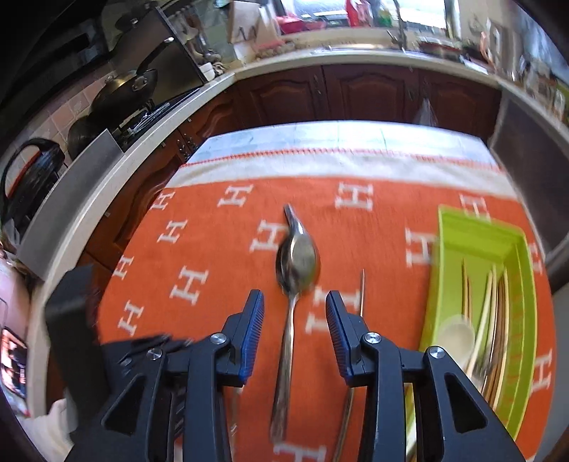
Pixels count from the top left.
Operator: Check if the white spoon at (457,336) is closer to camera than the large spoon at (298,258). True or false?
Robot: True.
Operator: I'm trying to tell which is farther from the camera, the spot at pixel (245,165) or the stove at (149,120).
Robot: stove at (149,120)
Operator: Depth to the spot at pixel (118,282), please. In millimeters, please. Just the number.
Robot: 273
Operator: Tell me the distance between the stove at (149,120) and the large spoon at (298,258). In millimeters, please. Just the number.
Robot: 702
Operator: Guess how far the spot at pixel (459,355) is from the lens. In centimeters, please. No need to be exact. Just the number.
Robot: 12
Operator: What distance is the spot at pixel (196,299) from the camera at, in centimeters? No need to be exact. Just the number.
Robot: 23
